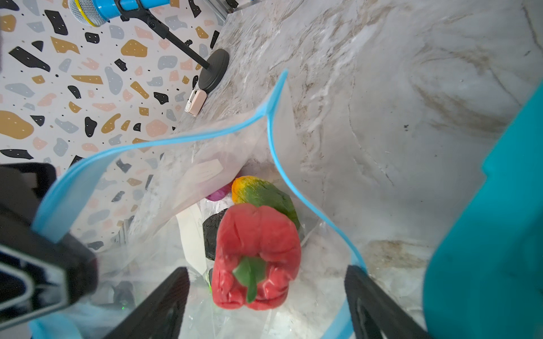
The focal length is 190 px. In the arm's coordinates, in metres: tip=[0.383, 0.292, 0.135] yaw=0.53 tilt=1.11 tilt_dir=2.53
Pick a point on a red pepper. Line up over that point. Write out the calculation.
Red pepper: pixel (255, 252)
Spot straight below the gripper: (347, 274)
Gap right in the picture ≈ -0.018 m
Gap up in the picture ≈ 0.013 m
Picture right, in the arm's axes = (cos(yaw), sin(yaw)) = (cos(0.53), sin(0.53)) = (0.863, 0.506)
Picture up, in the arm's axes = (-sin(yaw), cos(yaw)) = (-0.506, 0.863)
Move = gap right × picture right + gap up × picture up = -0.018 × (0.863, 0.506) + 0.013 × (-0.506, 0.863) = (-0.022, 0.002) m
Target = tip + move = (0.383, 0.292) + (-0.022, 0.002) = (0.361, 0.294) m
Length of the move = √((-0.022)² + 0.002²) = 0.022 m
Already lined up (within 0.02 m)? 0.022 ≥ 0.02, so no
